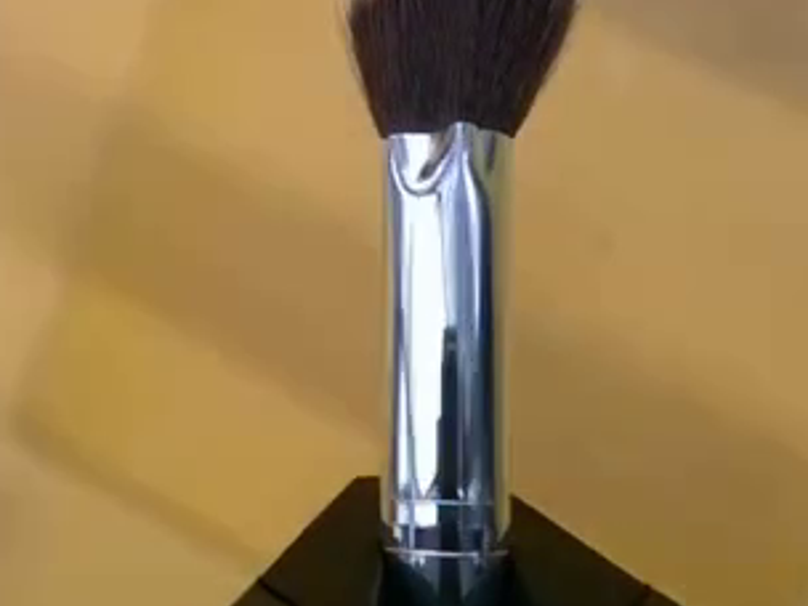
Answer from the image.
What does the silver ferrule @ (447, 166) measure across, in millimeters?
11 mm
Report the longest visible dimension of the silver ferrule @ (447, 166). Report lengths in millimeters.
45 mm
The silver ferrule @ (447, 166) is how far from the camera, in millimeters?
82 mm
